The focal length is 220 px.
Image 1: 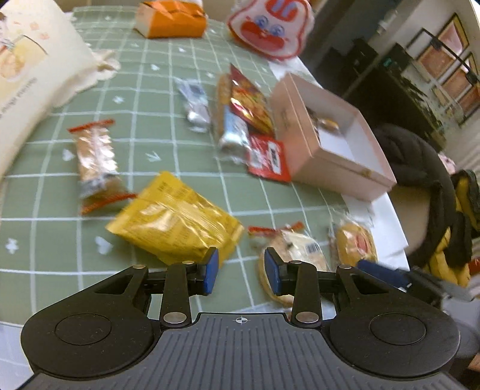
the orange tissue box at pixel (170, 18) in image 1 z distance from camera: 34 cm
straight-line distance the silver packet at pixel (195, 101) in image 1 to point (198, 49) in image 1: 21 cm
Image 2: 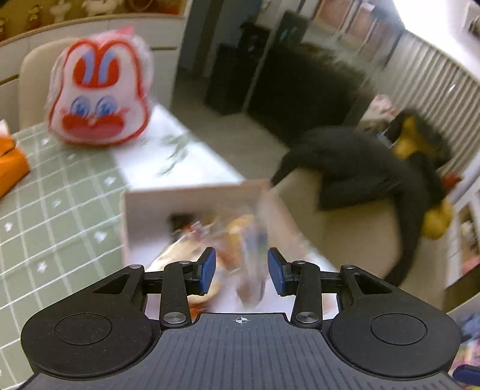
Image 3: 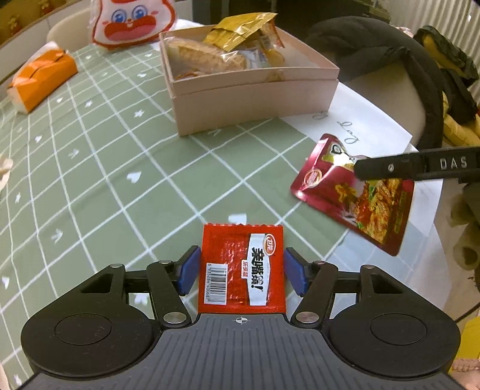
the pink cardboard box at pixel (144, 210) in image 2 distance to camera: 26 cm
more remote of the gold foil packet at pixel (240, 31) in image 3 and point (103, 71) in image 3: Point (103, 71) in image 3
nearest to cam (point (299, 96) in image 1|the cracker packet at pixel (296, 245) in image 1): The cracker packet at pixel (296, 245) in image 1
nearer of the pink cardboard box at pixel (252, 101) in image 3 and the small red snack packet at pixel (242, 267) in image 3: The small red snack packet
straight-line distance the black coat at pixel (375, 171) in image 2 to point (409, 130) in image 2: 155 cm
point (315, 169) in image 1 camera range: 28 cm
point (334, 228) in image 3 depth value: 18 cm
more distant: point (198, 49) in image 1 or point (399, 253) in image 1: Point (198, 49) in image 1
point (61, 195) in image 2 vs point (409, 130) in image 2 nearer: Point (61, 195) in image 2
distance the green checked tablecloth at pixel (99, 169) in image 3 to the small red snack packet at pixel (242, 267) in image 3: 18 cm
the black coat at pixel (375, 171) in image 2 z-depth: 50 cm
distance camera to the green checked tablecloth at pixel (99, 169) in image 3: 20 cm
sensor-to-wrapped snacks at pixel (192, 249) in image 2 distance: 26 cm
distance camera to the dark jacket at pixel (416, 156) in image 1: 57 cm
